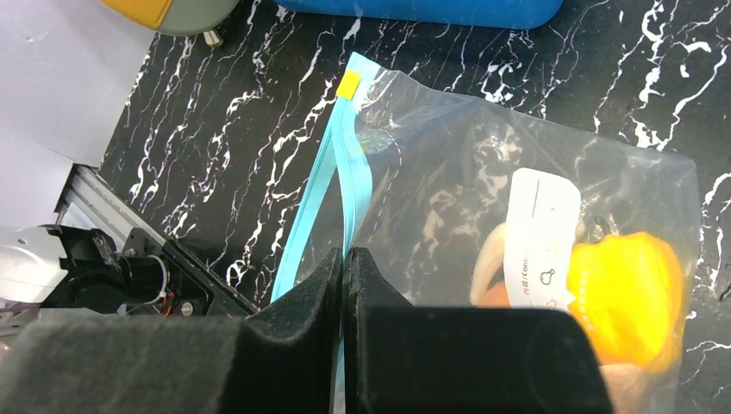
> Guess how far the surface at <44, 283> is from the lens. In cm, please. Return JSON.
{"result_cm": 36}
> How distant is the surface at <449, 183> from the surface at <623, 323>, in cm? Return JSON.
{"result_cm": 16}
> So how far is the surface at <670, 221> from the surface at <588, 289>, in cm? Return JSON.
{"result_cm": 10}
> Find the distance between the surface at <588, 289> and the camera. In cm, please. Return JSON.
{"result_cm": 24}
> Say whether the surface at <623, 323> sits closer to the lens than the surface at <449, 183> does. Return JSON.
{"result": true}
> Estimate the camera's range to the surface at <670, 221>. In cm, please. Return JSON.
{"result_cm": 28}
